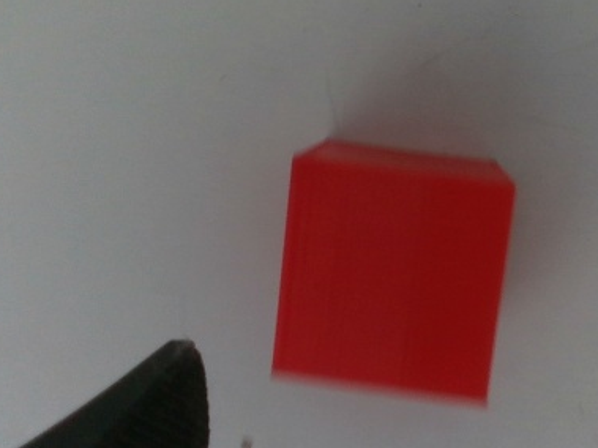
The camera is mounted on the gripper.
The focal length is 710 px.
[request] Estimate the distance between the fingertips and the red cube at [395, 272].
[reply] approx. 4.7 cm
